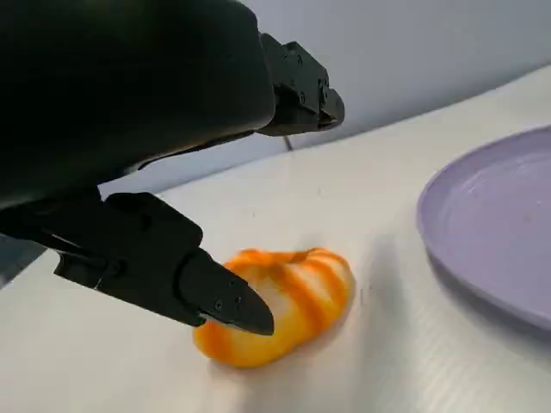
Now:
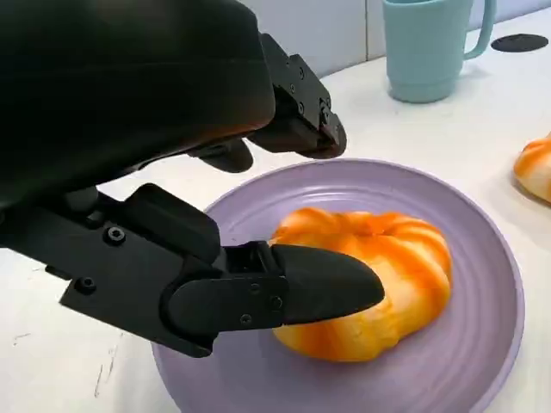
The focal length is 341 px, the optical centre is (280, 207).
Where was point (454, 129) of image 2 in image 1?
out of view
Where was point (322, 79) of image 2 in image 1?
[537, 77]
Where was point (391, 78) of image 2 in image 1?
out of view
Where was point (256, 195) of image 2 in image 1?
[503, 163]
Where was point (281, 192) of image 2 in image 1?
[531, 160]
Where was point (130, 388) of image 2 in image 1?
[406, 309]
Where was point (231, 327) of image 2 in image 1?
on the gripper
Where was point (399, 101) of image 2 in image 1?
out of view
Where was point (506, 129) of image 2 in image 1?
out of view
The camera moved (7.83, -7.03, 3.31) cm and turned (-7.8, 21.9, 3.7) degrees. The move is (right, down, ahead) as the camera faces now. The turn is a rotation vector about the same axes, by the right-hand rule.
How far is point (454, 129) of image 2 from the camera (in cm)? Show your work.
Same point in image 1: out of view, so can't triangulate
Depth ~ 29.9 cm
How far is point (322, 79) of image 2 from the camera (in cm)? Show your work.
Same point in image 1: (537, 77)
Lens distortion: too large to triangulate
Depth ~ 44.1 cm
